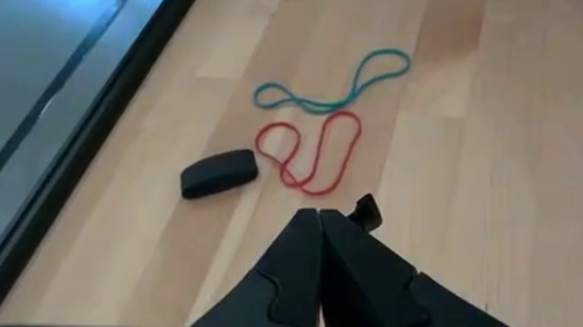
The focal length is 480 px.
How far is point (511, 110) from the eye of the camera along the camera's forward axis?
0.341m

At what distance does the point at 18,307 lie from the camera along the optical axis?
0.329m

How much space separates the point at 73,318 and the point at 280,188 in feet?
0.545

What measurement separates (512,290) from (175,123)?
0.276 meters

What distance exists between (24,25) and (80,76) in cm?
65.9

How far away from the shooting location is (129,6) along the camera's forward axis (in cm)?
217.0

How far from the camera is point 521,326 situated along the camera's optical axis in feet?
0.857

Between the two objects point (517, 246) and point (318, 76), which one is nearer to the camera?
point (517, 246)

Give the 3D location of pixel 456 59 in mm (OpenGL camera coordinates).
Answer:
(127, 81, -378)

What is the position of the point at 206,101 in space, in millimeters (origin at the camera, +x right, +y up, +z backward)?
(-74, 54, -410)

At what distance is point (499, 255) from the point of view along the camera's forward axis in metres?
0.285

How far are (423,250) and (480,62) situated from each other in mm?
163

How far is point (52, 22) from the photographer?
88.36 inches

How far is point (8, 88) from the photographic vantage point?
200.6cm

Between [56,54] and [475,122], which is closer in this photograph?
[475,122]

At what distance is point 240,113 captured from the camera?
0.393 metres

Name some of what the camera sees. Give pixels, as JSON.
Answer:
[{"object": "blue band", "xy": [332, 104]}, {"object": "red band", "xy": [321, 156]}]

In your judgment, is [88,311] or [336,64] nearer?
[88,311]
